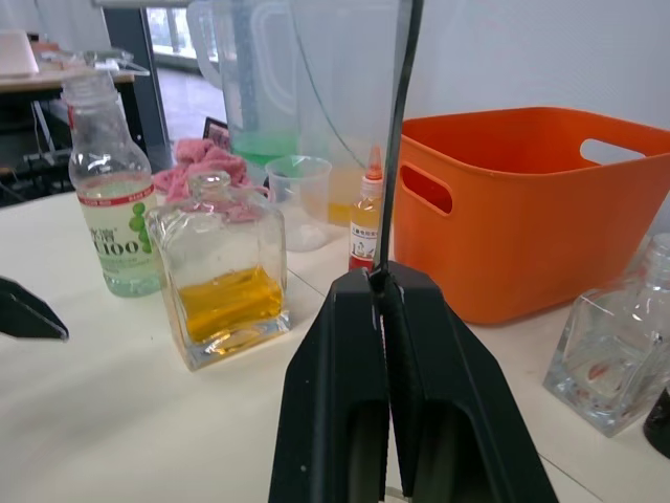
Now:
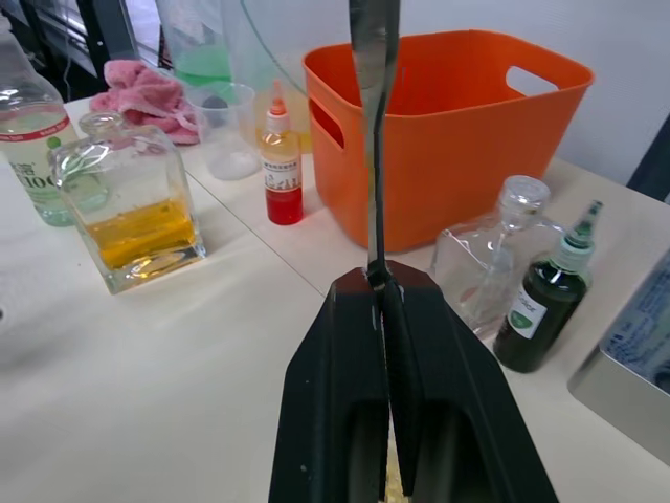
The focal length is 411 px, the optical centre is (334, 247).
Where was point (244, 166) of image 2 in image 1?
[313, 238]
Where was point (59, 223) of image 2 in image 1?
[127, 294]
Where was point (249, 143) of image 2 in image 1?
[317, 216]
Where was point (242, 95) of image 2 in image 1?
[317, 168]
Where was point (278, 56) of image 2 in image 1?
[350, 132]
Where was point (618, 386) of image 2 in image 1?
out of view
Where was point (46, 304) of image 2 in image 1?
[119, 381]
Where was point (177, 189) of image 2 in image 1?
[273, 253]
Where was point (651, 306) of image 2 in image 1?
out of view
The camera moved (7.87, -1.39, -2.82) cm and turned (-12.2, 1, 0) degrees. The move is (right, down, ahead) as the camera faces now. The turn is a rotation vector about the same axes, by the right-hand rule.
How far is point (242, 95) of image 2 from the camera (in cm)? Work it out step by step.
Match in image 1: (317, 168)
Lens distortion: small
With the camera's turn undone = (317, 168) rotated by (12.2, -1, 0) degrees = (308, 72)
Parallax in x = 308 - 242 = 66 px
Pixels from centre = 308 - 334 = -26 px
Depth = (focal length * move right - pixels from centre * move ahead) / parallax = (411 * 7.87 - (-26) * (-2.82)) / 66 = (3234.57 - 73.32) / 66 = 3161.25 / 66 = 47.9 cm
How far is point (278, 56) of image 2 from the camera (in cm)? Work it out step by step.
Match in image 1: (350, 132)
Lens distortion: small
With the camera's turn undone = (350, 132) rotated by (12.2, -1, 0) degrees = (344, 30)
Parallax in x = 344 - 278 = 66 px
Pixels from centre = 344 - 334 = 10 px
Depth = (focal length * move right - pixels from centre * move ahead) / parallax = (411 * 7.87 - 10 * (-2.82)) / 66 = (3234.57 - (-28.2)) / 66 = 3262.77 / 66 = 49.4 cm
